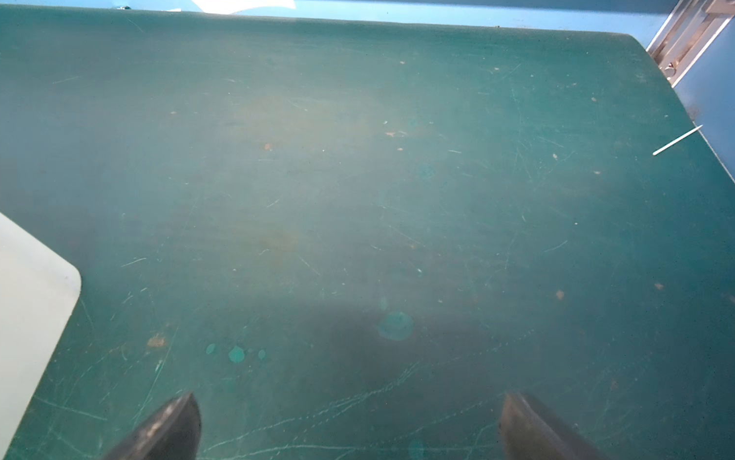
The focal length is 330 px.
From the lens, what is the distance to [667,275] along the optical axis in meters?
0.213

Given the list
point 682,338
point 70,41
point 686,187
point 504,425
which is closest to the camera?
point 504,425

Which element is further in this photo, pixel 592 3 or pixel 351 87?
pixel 592 3

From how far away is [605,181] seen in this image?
0.837ft

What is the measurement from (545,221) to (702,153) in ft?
0.519

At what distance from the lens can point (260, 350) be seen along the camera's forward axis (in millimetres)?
172

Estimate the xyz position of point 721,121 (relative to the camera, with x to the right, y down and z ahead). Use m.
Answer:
(0.324, -0.092, 0.328)

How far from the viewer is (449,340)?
0.595 ft

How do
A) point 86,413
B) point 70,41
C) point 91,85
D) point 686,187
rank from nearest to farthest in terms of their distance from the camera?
point 86,413, point 686,187, point 91,85, point 70,41

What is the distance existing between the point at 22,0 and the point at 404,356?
1.897 feet

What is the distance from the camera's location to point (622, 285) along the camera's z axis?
0.680ft

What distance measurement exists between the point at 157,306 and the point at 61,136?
18.6cm

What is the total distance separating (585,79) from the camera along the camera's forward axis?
12.92 inches

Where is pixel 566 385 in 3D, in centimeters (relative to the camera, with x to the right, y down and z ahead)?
(10.0, 7.4, 17.3)

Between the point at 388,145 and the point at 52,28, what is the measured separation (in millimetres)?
408

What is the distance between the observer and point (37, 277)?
15.8 centimetres

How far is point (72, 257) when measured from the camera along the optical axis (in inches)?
7.61

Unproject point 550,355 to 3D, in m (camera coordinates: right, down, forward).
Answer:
(0.096, 0.062, 0.181)

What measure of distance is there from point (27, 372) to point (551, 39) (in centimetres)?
49.6

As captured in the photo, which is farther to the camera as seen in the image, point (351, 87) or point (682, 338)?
point (351, 87)

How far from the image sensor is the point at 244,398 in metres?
0.158

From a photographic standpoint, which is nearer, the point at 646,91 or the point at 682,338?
the point at 682,338

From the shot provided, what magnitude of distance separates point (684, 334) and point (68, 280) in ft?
1.142
